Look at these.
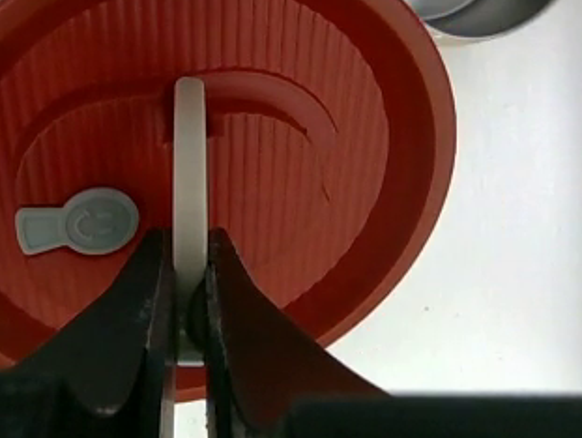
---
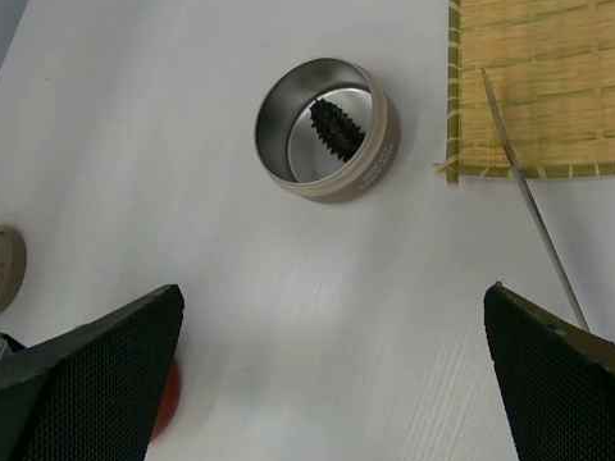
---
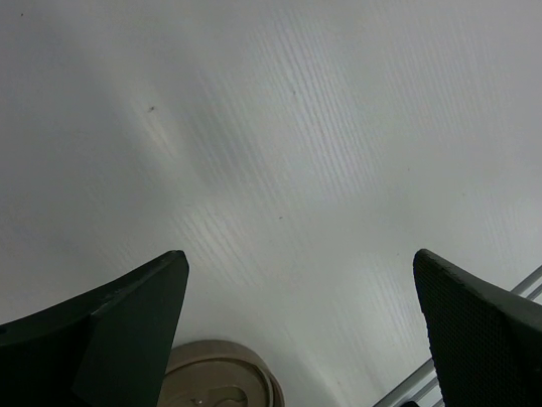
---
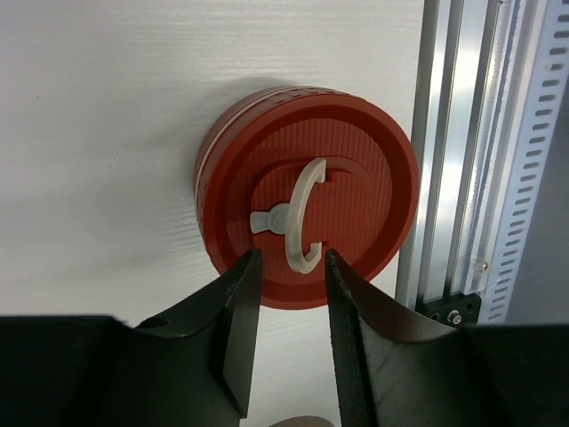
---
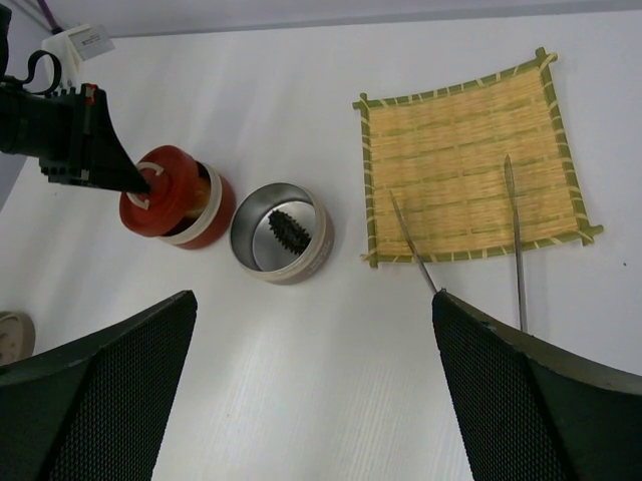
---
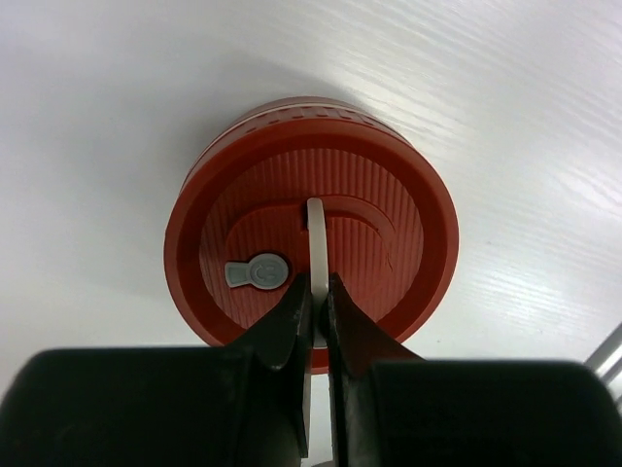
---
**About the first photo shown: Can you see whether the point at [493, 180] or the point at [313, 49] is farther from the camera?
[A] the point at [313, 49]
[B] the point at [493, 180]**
B

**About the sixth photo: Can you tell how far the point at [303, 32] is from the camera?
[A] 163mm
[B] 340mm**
A

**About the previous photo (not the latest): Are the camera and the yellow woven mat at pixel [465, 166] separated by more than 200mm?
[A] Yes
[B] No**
A

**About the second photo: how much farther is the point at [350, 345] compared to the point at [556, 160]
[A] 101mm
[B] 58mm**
B

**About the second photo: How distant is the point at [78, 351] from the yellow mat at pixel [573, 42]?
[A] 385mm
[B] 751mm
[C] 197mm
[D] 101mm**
A

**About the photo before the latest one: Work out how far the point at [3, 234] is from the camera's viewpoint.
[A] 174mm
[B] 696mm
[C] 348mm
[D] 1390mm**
B

